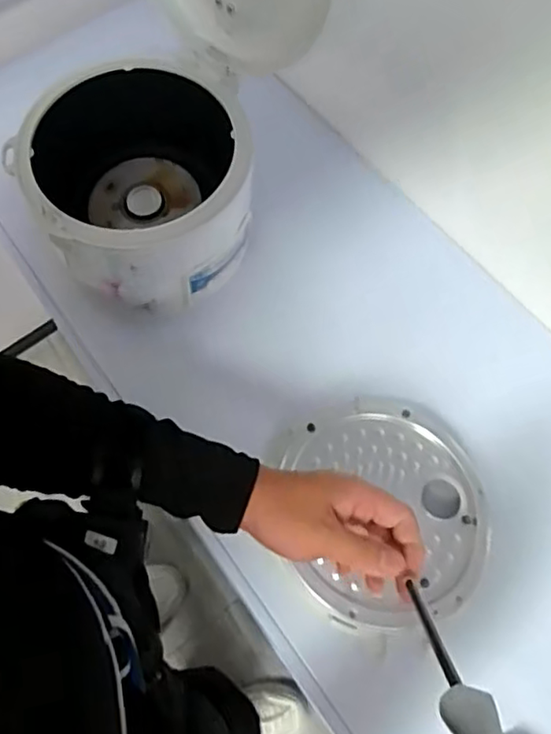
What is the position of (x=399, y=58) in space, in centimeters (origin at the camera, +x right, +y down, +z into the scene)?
(11.4, -28.6, 54.4)

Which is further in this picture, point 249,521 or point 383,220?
point 383,220

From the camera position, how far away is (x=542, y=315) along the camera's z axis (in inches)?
27.35

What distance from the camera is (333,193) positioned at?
676 mm

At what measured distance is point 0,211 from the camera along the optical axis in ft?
2.826

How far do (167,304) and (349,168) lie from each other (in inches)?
10.17

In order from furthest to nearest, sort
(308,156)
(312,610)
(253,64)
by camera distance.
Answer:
1. (308,156)
2. (312,610)
3. (253,64)

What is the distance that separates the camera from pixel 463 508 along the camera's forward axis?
0.597 metres

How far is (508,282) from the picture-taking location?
0.695 metres

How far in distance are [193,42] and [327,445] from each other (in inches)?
15.84

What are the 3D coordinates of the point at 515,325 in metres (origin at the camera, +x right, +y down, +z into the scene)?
(0.257, -0.051, 0.703)

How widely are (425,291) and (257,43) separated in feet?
1.116

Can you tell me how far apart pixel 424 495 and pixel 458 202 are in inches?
12.00

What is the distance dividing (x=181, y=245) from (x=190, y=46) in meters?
0.204

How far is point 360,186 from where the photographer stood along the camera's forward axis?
67.4cm

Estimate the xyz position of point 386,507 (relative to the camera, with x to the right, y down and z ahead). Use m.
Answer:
(0.078, 0.098, 0.475)

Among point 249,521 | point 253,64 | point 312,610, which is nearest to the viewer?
point 249,521

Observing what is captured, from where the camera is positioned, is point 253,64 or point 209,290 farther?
point 209,290

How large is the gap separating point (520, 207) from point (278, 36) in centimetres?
30.4

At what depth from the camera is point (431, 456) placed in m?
0.610

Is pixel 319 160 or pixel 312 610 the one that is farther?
pixel 319 160

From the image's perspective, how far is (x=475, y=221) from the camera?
26.39 inches

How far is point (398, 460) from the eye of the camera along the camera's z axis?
602 millimetres
